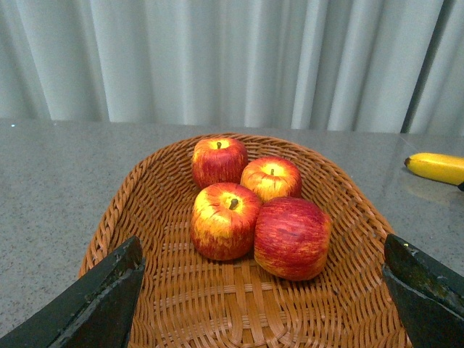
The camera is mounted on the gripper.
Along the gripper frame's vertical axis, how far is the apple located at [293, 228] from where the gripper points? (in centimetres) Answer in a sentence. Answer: You'd move 8 cm down.
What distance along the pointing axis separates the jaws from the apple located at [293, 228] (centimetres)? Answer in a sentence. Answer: It's 10 cm.
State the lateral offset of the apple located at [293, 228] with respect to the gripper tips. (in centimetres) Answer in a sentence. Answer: It's 4 cm to the right.
